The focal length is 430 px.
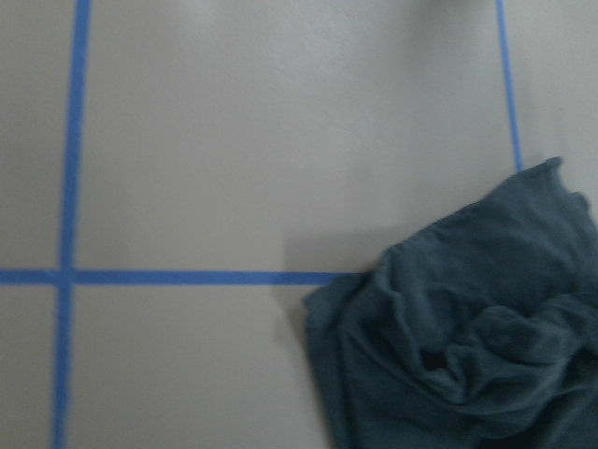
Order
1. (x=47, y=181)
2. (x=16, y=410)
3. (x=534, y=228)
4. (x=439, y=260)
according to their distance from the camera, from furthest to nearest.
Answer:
(x=534, y=228) > (x=439, y=260) > (x=47, y=181) > (x=16, y=410)

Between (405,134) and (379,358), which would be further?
(405,134)

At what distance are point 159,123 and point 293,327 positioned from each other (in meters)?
0.179

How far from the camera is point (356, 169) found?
367 mm

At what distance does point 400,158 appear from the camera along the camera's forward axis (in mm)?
385

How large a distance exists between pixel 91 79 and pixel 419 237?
27.9 centimetres

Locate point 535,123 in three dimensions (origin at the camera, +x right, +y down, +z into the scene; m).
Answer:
(0.247, -0.108, 0.454)

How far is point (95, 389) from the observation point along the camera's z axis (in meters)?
0.273

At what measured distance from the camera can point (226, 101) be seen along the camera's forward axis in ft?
1.103

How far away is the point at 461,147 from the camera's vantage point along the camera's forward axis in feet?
1.352

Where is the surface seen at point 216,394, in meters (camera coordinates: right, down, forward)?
(-0.057, 0.114, 0.297)

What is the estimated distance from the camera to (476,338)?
0.333 meters

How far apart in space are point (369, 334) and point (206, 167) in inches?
6.74

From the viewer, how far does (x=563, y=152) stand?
463 mm

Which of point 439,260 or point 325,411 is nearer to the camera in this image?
point 325,411

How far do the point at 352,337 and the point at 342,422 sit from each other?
0.063 m

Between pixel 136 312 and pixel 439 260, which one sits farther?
pixel 439 260

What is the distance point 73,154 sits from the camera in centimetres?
29.2

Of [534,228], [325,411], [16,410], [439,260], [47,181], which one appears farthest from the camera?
[534,228]

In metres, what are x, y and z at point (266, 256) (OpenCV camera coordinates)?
(-0.024, 0.022, 0.326)

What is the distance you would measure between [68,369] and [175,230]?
0.109m

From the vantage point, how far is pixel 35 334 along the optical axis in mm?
267
